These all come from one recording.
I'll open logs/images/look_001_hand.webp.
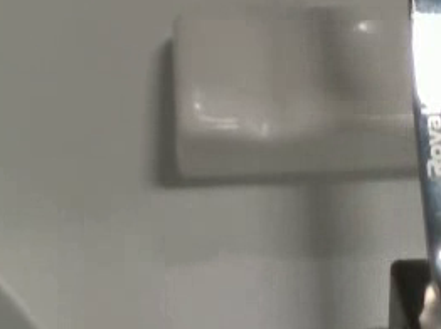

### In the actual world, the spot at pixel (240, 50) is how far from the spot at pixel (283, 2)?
3.6 cm

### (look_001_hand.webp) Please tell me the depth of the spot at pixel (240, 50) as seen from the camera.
25.5 cm

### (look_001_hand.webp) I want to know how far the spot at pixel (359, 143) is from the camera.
25.1 cm

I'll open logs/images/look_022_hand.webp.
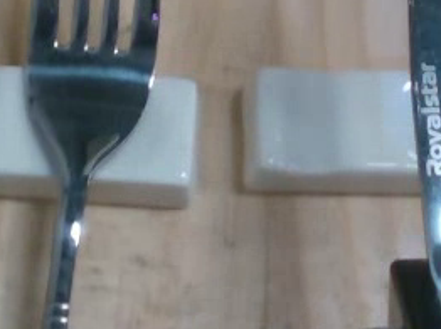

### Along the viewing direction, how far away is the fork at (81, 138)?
25.4 cm

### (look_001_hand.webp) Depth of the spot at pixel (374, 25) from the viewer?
25.8 cm

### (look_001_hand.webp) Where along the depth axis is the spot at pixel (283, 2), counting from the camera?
28.4 cm

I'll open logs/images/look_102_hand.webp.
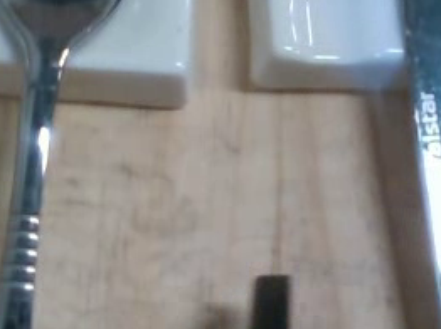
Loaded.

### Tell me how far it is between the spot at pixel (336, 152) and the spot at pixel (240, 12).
4.0 cm

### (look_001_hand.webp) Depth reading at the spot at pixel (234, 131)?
24.5 cm

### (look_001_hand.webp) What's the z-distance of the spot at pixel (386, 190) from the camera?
26.2 cm

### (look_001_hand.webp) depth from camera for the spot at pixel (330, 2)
28.5 cm

